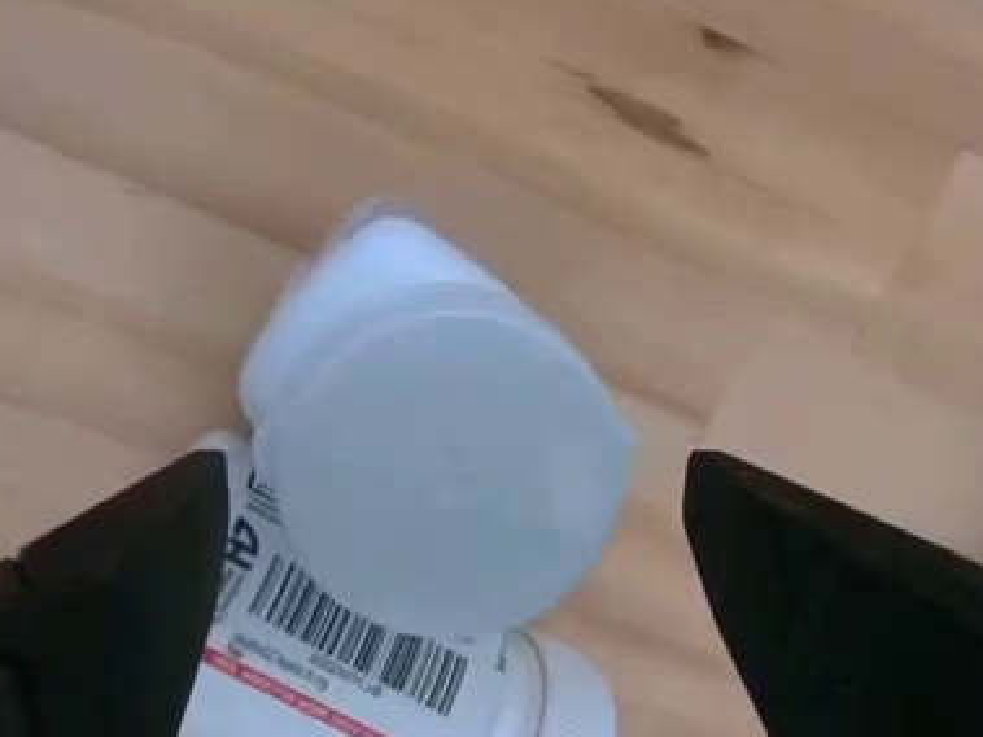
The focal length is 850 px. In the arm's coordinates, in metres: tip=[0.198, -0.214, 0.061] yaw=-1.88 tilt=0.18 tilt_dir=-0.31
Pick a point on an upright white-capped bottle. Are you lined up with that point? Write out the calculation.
Upright white-capped bottle: pixel (434, 442)
Going straight down, the gripper lands at: (469, 483)
Offset right in the picture ≈ -0.006 m
Offset up in the picture ≈ 0.009 m
Picture right, in the arm's axes = (cos(yaw), sin(yaw)) = (cos(-1.88), sin(-1.88)) = (-0.304, -0.953)
Picture up, in the arm's axes = (-sin(yaw), cos(yaw)) = (0.953, -0.304)
Move = offset right * picture right + offset up * picture up = -0.006 * (-0.304, -0.953) + 0.009 * (0.953, -0.304) = (0.010, 0.003) m
New position = tip + move = (0.198, -0.214) + (0.010, 0.003) = (0.208, -0.211) m
Distance to move = sqrt(0.010^2 + 0.003^2) = 0.010 m
Lined up (within 0.02 m)? 0.010 < 0.02, so yes
